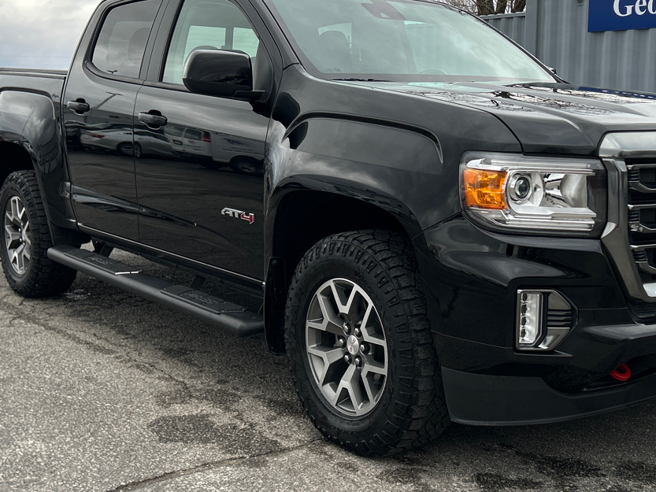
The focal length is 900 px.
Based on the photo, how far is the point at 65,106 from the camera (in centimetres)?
541

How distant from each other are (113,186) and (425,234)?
249 centimetres

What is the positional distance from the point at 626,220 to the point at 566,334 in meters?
0.41

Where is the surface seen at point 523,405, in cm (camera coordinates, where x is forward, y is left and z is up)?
(296, -65, -53)

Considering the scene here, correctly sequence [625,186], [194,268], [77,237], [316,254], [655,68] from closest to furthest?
[625,186], [316,254], [194,268], [77,237], [655,68]

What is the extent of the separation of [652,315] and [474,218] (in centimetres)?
68

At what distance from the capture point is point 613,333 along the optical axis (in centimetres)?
283

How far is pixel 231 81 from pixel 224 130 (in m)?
0.31

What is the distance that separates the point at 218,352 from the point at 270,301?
1172 mm

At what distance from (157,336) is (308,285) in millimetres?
1981

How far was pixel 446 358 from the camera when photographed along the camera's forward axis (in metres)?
3.02

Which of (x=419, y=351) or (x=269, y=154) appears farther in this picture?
(x=269, y=154)

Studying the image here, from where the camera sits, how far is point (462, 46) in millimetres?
4552

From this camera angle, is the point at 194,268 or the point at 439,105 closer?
the point at 439,105

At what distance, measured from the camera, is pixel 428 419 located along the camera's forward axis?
318cm

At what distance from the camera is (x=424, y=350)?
10.1ft

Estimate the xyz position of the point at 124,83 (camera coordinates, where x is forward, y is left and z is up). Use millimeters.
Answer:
(4918, 1087, 876)

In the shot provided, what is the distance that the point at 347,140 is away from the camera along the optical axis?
133 inches

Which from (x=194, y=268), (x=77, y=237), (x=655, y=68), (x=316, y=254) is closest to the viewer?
(x=316, y=254)

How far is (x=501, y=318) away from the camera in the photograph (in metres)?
2.85

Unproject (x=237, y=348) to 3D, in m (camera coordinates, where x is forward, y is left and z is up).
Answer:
(4.99, 0.49, -0.55)

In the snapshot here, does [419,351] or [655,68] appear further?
[655,68]

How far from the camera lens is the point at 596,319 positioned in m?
2.84
